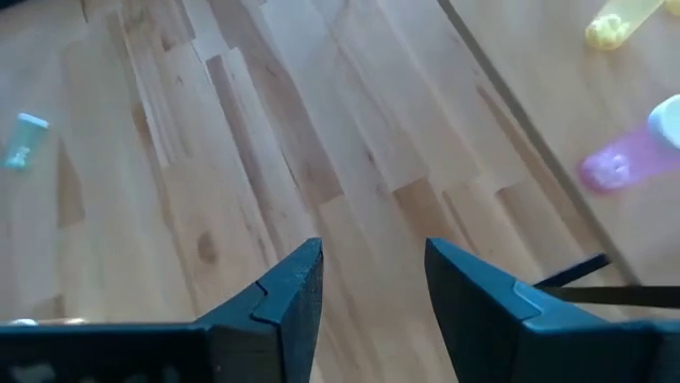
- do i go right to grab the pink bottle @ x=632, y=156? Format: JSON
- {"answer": true}
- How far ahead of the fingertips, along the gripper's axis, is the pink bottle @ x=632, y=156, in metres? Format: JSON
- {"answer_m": 0.063}
